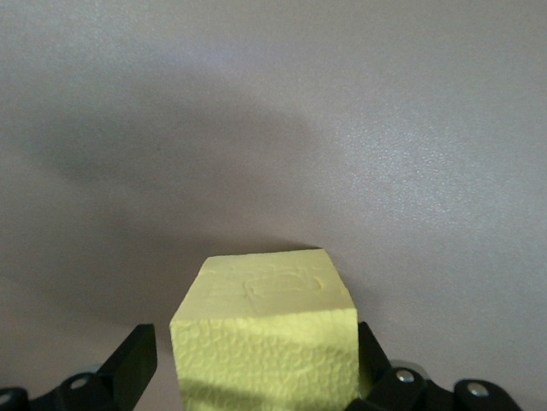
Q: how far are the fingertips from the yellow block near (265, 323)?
3 in
